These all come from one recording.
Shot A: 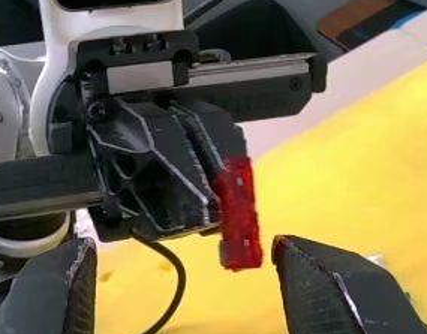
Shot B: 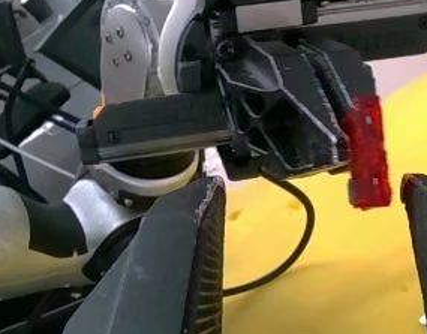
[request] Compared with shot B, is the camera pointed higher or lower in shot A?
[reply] Higher.
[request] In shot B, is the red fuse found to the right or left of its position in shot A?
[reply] Right.
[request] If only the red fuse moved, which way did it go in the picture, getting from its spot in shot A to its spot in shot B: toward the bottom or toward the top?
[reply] Toward the top.
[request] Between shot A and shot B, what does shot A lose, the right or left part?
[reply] Left.
